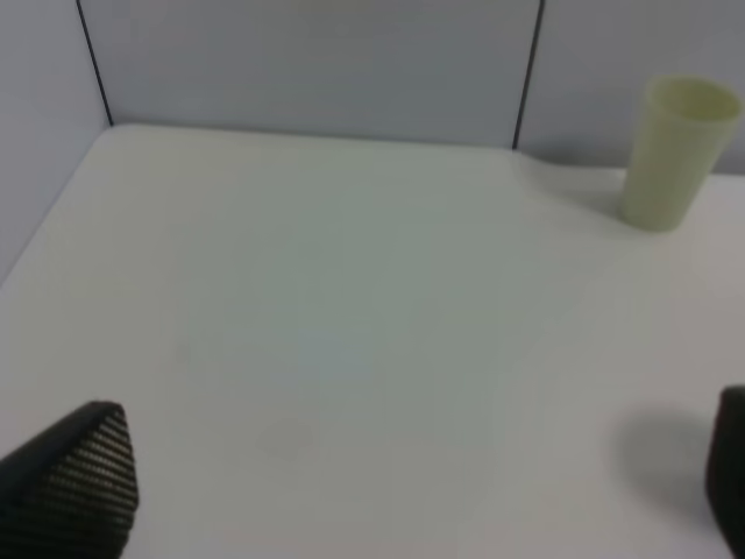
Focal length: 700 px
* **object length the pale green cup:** 4.1 inches
